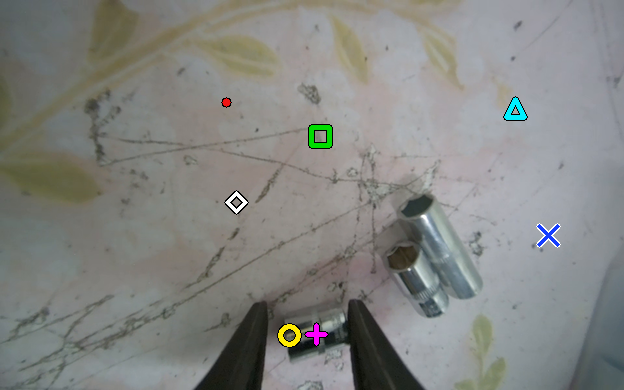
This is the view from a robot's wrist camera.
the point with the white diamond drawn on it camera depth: 3.5 in.
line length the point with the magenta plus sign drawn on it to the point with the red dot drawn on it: 3.7 in.
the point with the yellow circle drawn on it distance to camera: 3.6 in.
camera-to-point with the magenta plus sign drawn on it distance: 3.5 in.
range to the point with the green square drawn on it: 3.6 in.
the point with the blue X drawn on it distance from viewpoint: 4.8 in.
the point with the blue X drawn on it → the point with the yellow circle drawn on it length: 5.9 in.
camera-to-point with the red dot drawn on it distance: 3.3 in.
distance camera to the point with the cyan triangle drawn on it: 4.3 in.
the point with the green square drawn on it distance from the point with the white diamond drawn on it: 1.7 in.
